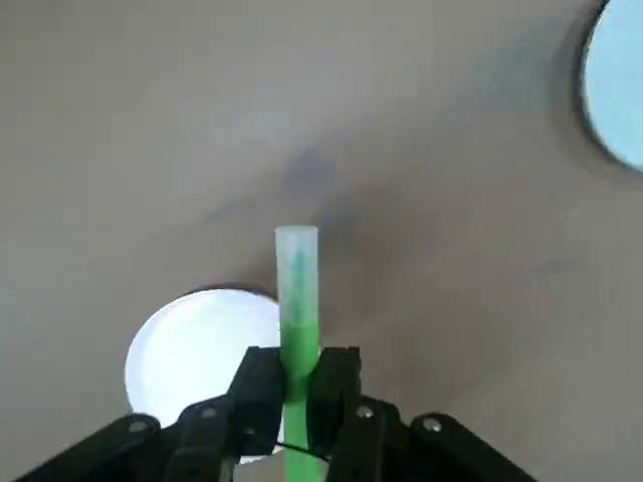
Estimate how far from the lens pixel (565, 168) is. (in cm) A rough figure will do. 36cm from the camera.
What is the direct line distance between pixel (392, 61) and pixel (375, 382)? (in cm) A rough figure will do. Roughly 30cm in a straight line.
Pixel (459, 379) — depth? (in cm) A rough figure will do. Roughly 40cm.
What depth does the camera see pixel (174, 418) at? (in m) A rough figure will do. The depth is 0.38m.
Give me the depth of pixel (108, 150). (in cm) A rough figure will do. 33cm.
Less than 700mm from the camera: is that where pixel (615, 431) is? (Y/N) Y.
